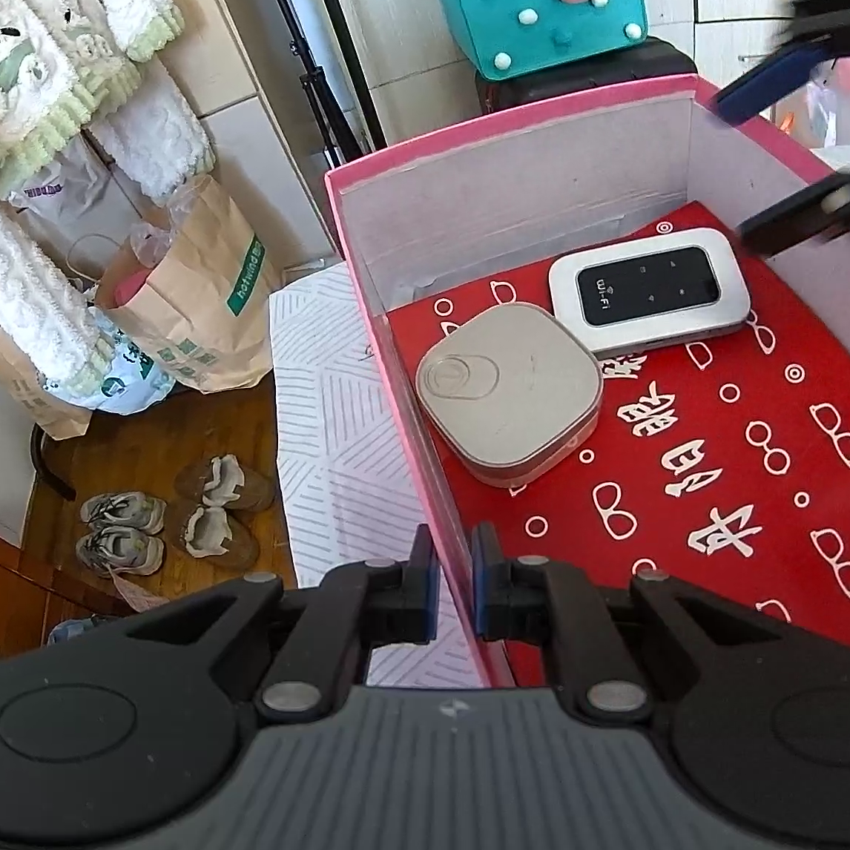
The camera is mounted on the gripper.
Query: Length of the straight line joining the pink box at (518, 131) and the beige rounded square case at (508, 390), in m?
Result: That's roughly 0.131 metres.
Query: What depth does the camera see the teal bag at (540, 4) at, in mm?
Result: Approximately 645 millimetres.
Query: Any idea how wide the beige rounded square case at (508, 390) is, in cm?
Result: About 7.5 centimetres, judging by the image.
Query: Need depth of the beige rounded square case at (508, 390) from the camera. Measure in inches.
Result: About 9.5 inches.
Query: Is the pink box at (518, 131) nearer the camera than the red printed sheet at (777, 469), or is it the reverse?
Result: The red printed sheet is in front.
